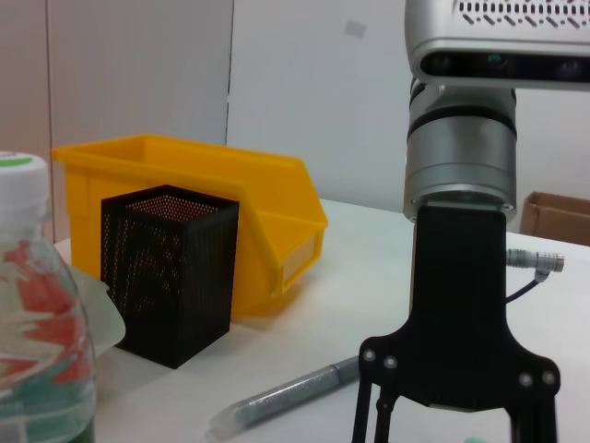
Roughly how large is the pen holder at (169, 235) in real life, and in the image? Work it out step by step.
Real size ≈ 13.7 cm
Edges: (158, 363), (172, 186)
Size in the image = √((172 − 158)² + (363 − 186)²) = 178 px
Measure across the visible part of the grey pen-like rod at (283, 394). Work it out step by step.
Real size ≈ 1.6 cm
Edges: (280, 386), (290, 408)
Size in the image = √((290 − 280)² + (408 − 386)²) = 24 px
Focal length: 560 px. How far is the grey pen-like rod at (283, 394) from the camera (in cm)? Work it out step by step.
Distance = focal length × real size ÷ size in the image = 560 × 1.6 ÷ 24 = 37.3 cm
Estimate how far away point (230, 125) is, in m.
0.946
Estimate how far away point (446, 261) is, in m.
0.240
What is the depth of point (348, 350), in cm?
44.8
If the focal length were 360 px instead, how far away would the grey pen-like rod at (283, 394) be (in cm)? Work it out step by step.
Distance = focal length × real size ÷ size in the image = 360 × 1.6 ÷ 24 = 24.0 cm
